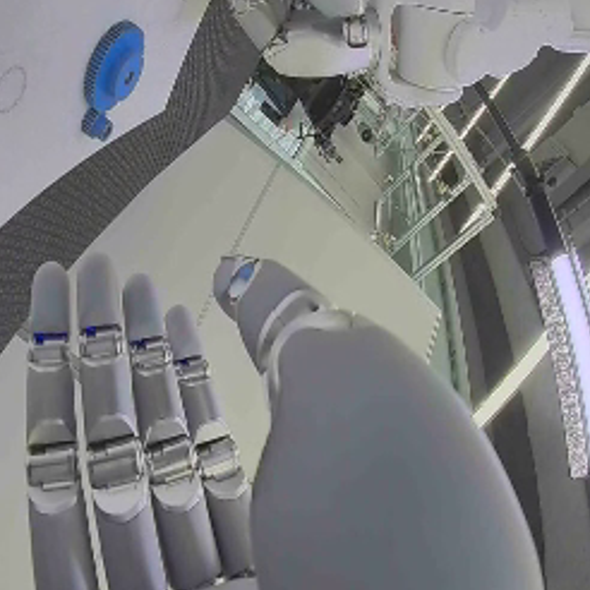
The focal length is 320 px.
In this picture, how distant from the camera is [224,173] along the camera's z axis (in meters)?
1.293

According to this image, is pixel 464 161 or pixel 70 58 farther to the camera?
pixel 464 161

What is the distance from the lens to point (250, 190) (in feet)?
4.417

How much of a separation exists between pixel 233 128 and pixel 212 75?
33.35 inches

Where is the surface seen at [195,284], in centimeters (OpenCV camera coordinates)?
(-37.6, -4.0, 120.9)

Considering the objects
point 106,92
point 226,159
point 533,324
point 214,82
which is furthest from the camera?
point 533,324

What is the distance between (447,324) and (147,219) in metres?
2.550

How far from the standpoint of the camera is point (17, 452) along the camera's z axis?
0.629 meters

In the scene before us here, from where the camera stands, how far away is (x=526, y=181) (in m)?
0.663

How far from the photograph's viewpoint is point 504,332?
240.8 centimetres

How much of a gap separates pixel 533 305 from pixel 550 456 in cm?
94.4

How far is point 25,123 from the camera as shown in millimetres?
163

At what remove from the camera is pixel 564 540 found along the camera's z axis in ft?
4.212

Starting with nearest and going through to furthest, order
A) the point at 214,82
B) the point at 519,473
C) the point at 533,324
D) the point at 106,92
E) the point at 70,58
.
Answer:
the point at 70,58
the point at 106,92
the point at 214,82
the point at 519,473
the point at 533,324

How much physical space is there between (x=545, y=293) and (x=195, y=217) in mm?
1138

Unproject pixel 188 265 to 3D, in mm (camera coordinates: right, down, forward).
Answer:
(-401, -99, 1202)

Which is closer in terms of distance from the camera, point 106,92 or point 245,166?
point 106,92

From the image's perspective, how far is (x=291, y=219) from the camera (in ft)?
4.396

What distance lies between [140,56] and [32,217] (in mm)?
142

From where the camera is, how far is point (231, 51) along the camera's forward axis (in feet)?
1.645

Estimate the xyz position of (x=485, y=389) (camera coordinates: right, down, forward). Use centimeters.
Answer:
(147.4, 52.2, 221.2)

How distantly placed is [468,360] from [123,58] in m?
2.735

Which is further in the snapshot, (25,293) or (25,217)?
(25,293)
